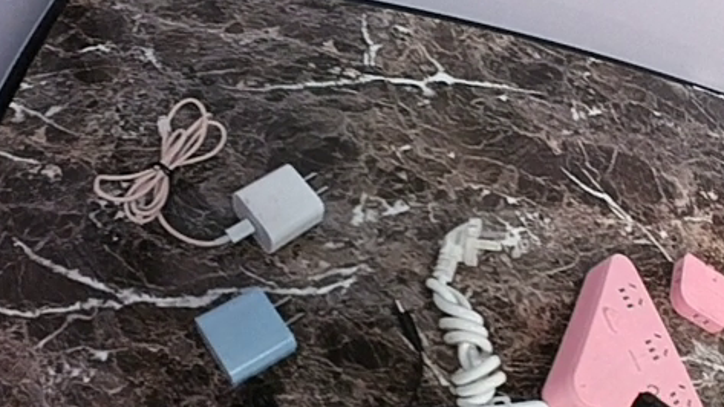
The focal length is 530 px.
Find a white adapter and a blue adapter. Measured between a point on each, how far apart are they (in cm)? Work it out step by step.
White adapter: at (277, 207), depth ≈ 31.6 cm
Blue adapter: at (245, 335), depth ≈ 26.4 cm
Gap across the image ≈ 6.6 cm
Depth gap = 31.6 − 26.4 = 5.2 cm
Straight-line distance = √(gap across the image² + depth gap²) = √(6.6² + 5.2²) = 8.4 cm
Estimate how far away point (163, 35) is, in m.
0.411
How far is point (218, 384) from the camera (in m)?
0.268
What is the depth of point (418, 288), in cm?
33.8
